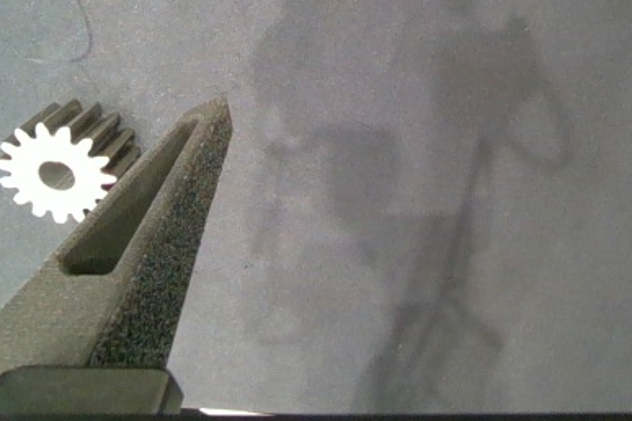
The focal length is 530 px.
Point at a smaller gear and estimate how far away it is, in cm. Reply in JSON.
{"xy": [71, 152], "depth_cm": 23.0}
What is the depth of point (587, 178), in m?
0.284
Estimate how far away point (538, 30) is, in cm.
24.9
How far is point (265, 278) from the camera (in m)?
0.302
